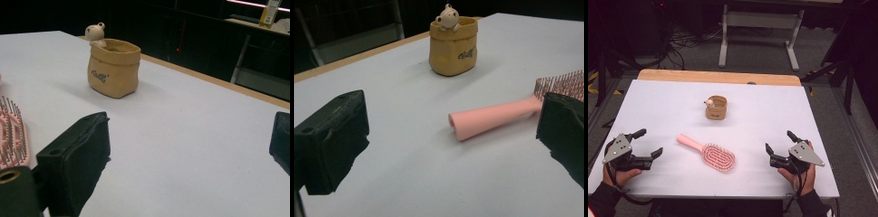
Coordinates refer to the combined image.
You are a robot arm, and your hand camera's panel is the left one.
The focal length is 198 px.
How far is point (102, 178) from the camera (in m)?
0.189
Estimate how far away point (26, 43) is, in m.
0.468
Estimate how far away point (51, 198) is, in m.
0.063
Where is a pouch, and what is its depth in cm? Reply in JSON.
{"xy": [113, 68], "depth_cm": 29.3}
